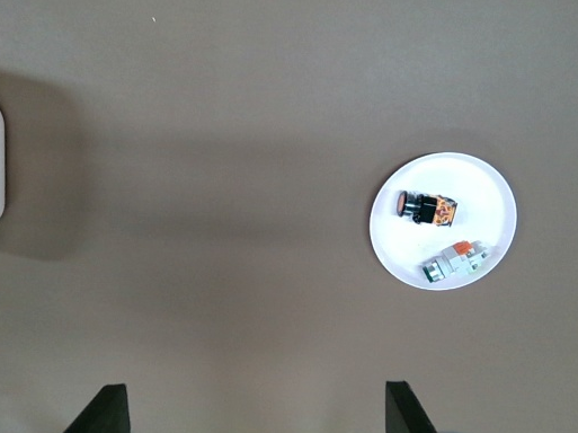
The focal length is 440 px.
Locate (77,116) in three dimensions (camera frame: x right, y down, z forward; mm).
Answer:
(-286, -134, 588)

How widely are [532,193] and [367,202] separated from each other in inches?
8.24

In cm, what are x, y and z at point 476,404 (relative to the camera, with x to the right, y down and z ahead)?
(28.1, 28.2, 64.2)

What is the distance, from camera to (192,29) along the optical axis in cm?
54.7

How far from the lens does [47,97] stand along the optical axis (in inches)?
23.02

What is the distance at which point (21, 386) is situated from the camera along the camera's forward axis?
71.0 cm

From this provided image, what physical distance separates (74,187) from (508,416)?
72.1 centimetres

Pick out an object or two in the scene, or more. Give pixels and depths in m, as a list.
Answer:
- orange switch (426,209): 0.551 m
- white plate (486,191): 0.558 m

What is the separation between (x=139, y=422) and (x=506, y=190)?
0.662 m

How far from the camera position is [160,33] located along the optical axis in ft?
1.811

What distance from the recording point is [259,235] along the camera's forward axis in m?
0.606

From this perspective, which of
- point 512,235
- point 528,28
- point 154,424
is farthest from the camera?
point 154,424

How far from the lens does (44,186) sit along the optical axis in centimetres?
61.7

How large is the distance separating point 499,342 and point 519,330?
0.032 m

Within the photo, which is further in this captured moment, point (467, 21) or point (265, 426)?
point (265, 426)

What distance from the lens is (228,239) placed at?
61.2 cm

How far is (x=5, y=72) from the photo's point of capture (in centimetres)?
58.2

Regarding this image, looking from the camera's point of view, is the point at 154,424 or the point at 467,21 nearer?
the point at 467,21
